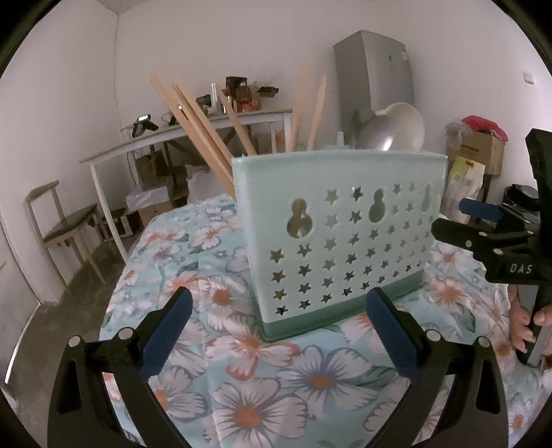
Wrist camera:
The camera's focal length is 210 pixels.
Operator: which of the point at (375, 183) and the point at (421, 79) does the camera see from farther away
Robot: The point at (421, 79) is the more distant one.
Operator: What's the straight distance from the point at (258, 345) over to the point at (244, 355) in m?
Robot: Approximately 0.017 meters.
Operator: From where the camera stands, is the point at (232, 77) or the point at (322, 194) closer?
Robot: Pretty sure it's the point at (322, 194).
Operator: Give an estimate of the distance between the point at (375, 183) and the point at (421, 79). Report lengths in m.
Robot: roughly 2.376 meters
